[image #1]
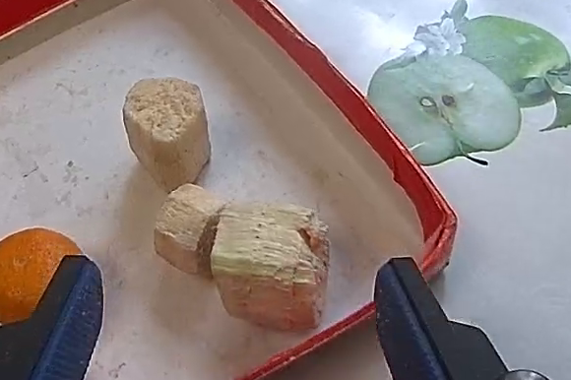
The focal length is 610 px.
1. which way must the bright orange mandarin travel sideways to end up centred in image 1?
Right
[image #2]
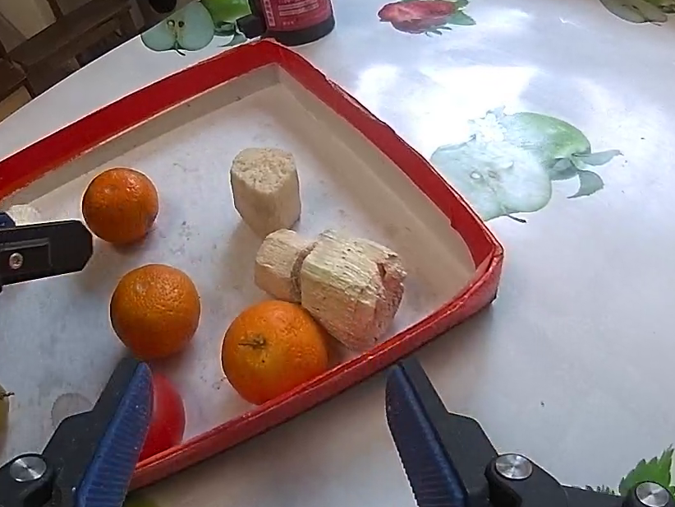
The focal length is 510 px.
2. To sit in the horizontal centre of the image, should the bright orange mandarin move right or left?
Right
